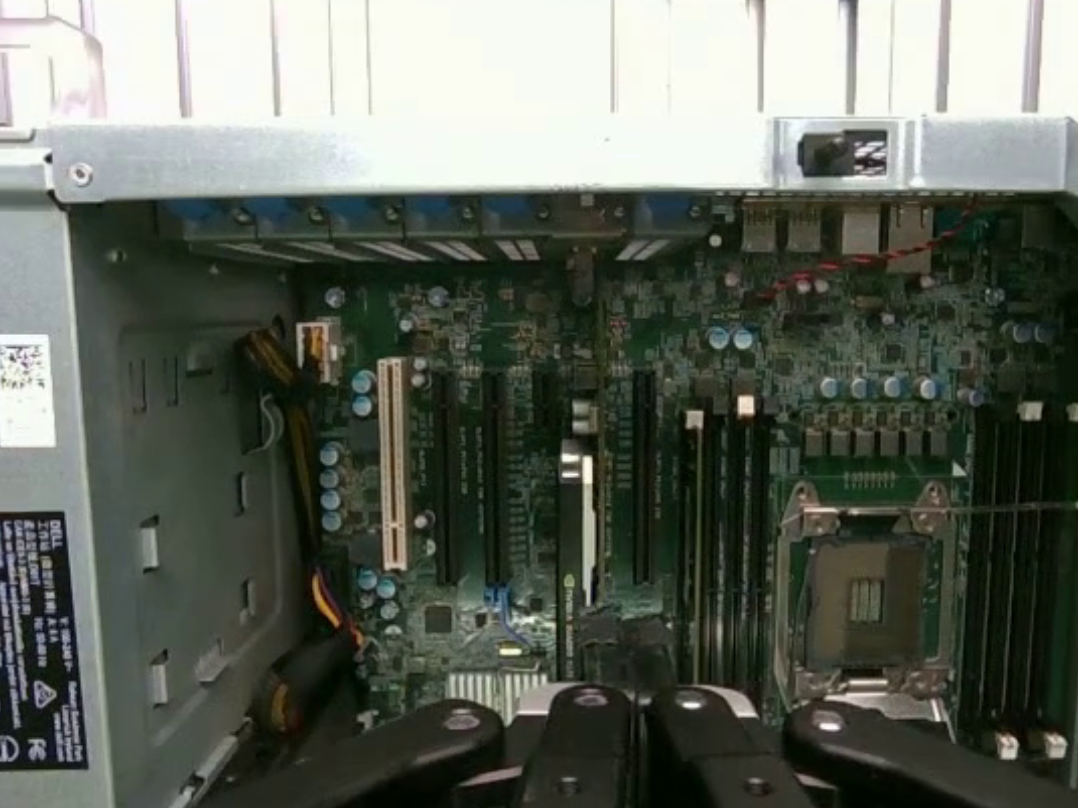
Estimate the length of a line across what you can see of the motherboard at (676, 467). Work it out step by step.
Real size ≈ 31.7 cm
Edge pixels: (318, 453), (1075, 483)
Size in the image = √((1075 − 318)² + (483 − 453)²) = 758 px
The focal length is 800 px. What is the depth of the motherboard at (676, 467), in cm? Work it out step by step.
Distance from the camera = focal length × real size / size in the image = 800 × 31.7 / 758 = 33.5 cm
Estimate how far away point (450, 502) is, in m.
0.328
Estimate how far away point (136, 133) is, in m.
0.168
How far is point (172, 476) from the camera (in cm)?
22.4
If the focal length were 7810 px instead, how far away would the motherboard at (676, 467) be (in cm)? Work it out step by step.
Distance from the camera = focal length × real size / size in the image = 7810 × 31.7 / 758 = 326.6 cm
